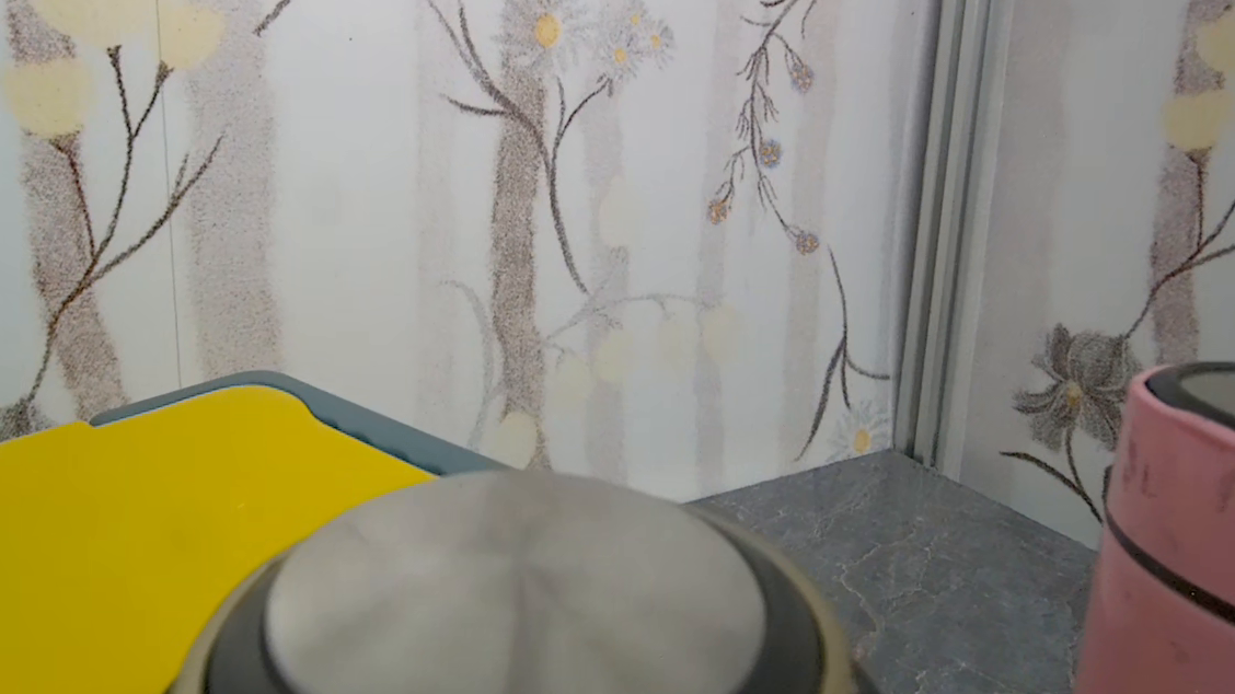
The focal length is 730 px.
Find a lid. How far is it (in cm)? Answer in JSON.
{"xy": [521, 664], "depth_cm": 6.8}
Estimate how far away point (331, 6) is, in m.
0.419
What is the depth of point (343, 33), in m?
0.424
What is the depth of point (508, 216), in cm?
48.2
